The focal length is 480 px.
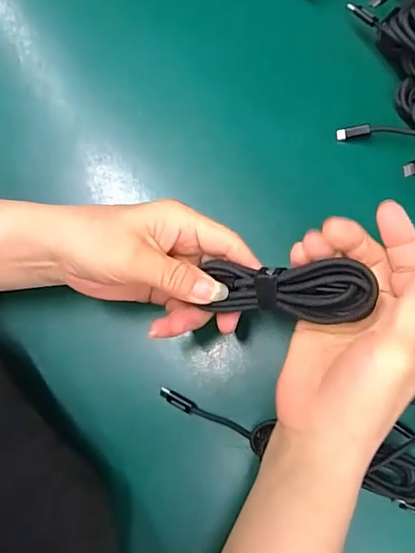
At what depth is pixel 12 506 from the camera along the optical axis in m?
0.235

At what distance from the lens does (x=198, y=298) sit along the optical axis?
28.0 cm

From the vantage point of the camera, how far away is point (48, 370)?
375 millimetres

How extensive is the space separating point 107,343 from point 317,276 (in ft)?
0.644

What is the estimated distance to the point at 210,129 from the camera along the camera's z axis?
100.2 centimetres

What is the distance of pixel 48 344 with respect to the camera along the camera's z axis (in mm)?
381

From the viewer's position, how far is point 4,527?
0.735 ft

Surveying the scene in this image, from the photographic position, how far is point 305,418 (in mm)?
228

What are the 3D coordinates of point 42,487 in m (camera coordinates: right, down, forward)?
(-0.078, 0.106, 0.251)

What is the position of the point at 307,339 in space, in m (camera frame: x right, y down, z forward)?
(0.058, 0.035, 0.256)

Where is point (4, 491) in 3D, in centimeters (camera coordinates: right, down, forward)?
(-9.1, 10.2, 23.9)

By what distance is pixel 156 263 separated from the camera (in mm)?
274

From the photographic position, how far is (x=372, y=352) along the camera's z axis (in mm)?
205
